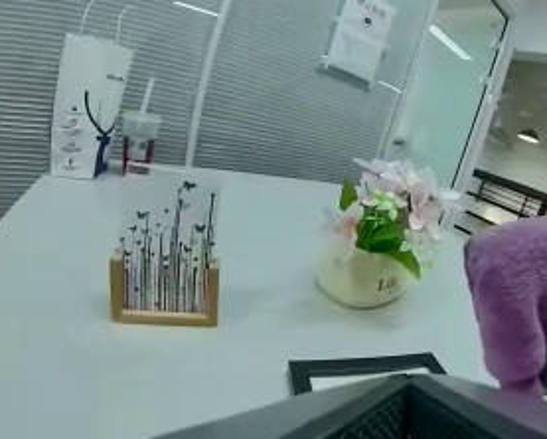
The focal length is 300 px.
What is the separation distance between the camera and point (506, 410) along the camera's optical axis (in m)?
0.055

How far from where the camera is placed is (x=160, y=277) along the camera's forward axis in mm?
307

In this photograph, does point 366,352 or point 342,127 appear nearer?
point 366,352

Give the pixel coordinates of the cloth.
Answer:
(540,289)

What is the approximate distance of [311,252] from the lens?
514mm

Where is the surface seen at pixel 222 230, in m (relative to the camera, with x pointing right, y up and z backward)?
(-0.088, -0.018, -0.543)

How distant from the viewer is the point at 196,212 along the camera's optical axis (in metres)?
0.306

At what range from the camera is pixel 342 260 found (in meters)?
0.332

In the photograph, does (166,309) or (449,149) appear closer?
(166,309)

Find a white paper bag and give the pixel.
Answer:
(93,113)

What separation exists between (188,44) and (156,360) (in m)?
1.372

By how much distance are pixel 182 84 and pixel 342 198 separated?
4.105 feet

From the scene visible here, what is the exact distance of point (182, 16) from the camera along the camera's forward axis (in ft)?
4.033

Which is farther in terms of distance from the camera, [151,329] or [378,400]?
[151,329]

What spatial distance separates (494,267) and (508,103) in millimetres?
5631

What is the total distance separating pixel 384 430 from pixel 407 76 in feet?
6.611

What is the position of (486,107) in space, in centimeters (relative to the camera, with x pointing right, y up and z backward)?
(171.0, 99.9, -197.0)

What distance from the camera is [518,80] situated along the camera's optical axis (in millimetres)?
3364

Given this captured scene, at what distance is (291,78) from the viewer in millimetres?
1470
